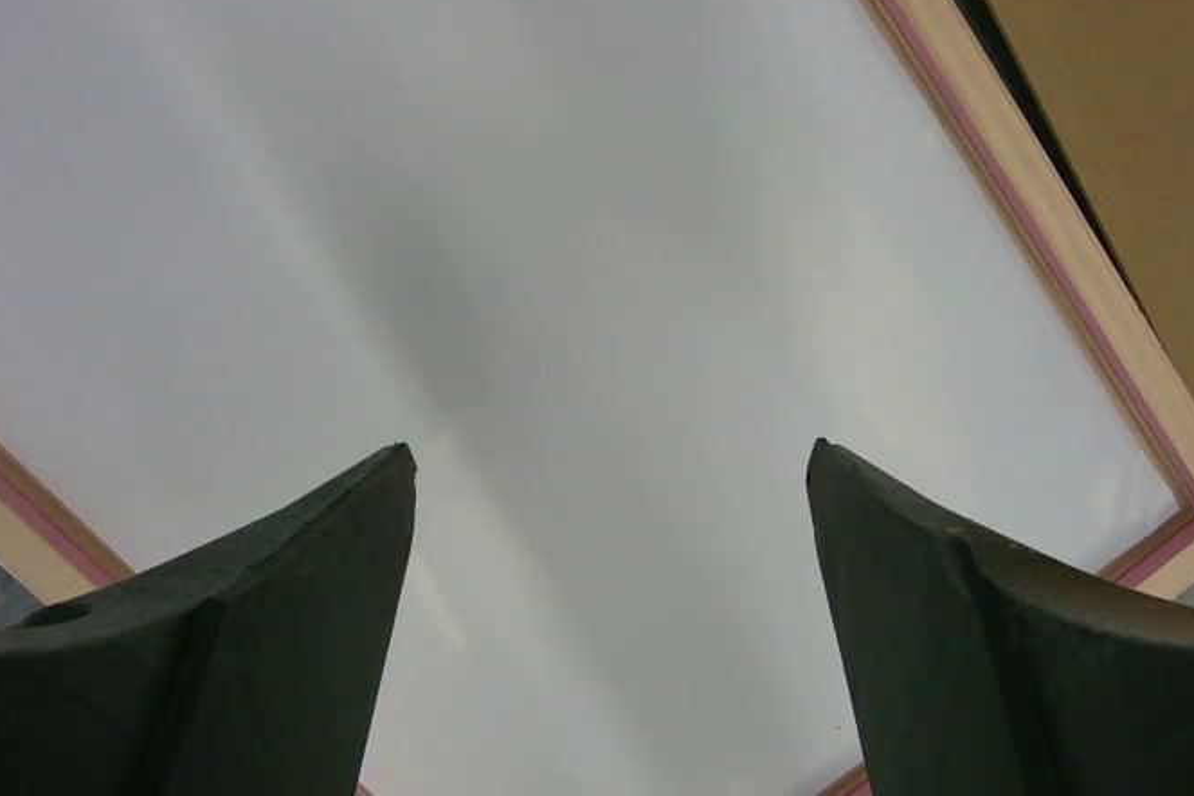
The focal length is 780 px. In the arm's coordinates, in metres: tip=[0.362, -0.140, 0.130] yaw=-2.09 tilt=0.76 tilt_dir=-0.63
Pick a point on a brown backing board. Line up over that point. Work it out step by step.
Brown backing board: pixel (1191, 38)
Going straight down, the gripper lands at: (581, 377)
Error right in the picture: about 0.201 m
Error up in the picture: about 0.112 m
Picture right, in the arm's axes = (cos(yaw), sin(yaw)) = (cos(-2.09), sin(-2.09)) = (-0.496, -0.868)
Picture up, in the arm's axes = (-sin(yaw), cos(yaw)) = (0.868, -0.496)
Move = error right * picture right + error up * picture up = 0.201 * (-0.496, -0.868) + 0.112 * (0.868, -0.496) = (-0.002, -0.230) m
New position = tip + move = (0.362, -0.140) + (-0.002, -0.230) = (0.360, -0.370) m
Length of the move = sqrt((-0.002)^2 + (-0.230)^2) = 0.230 m
Lined up to begin with (within 0.02 m)? 0.230 >= 0.02, so no
